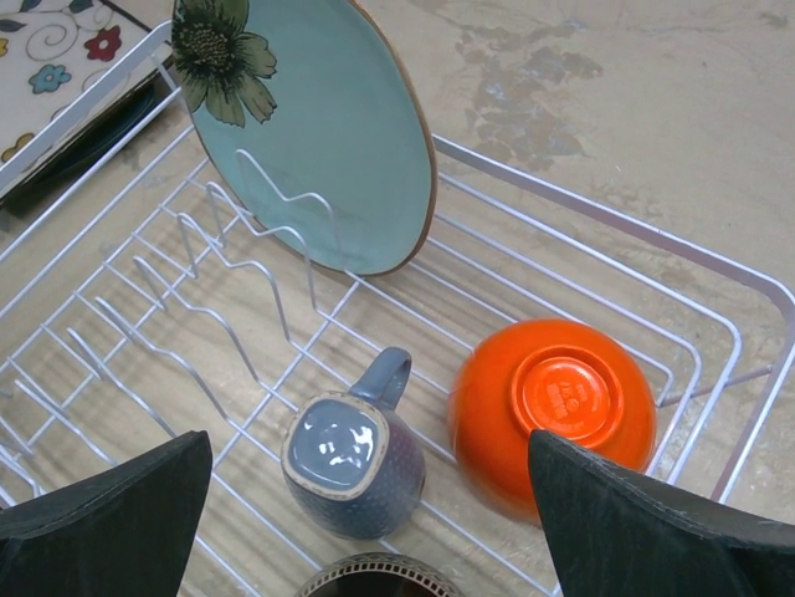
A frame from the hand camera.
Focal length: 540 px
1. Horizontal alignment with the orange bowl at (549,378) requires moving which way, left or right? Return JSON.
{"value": "right"}
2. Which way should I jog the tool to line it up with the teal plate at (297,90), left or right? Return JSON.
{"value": "left"}
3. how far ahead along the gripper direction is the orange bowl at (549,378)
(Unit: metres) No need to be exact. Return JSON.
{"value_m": 0.08}
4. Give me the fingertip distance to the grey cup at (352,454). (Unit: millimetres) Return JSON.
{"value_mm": 80}
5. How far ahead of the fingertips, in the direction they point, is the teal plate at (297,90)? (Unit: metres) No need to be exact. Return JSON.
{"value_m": 0.22}
